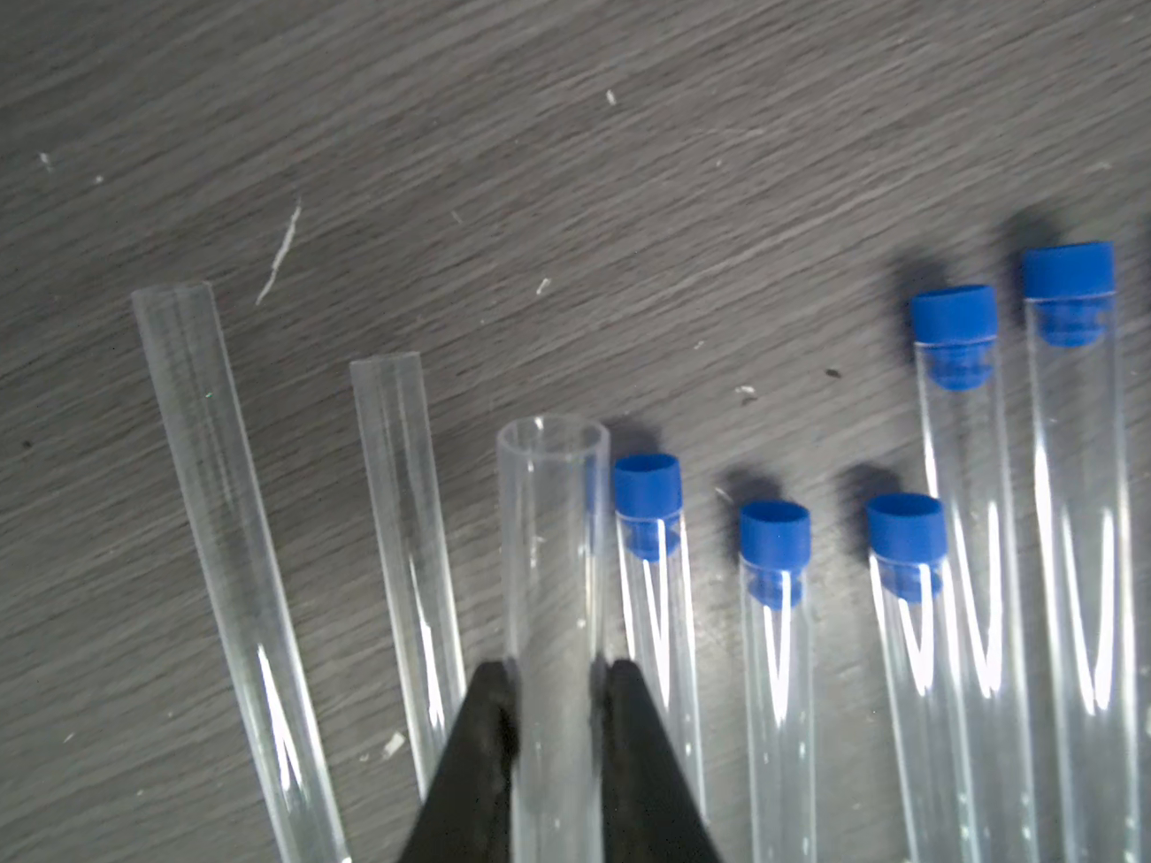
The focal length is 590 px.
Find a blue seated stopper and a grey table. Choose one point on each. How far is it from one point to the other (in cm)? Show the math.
Blue seated stopper: at (1068, 274), depth ≈ 12.7 cm
Grey table: at (509, 80), depth ≈ 13.5 cm
Offset across the image ≈ 12.8 cm
Depth offset = 13.5 − 12.7 = 0.8 cm
Straight-line distance = √(offset across the image² + depth offset²) = √(12.8² + 0.8²) = 12.8 cm
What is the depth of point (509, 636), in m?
0.143
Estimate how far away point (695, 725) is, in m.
0.148
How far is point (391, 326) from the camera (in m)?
0.140
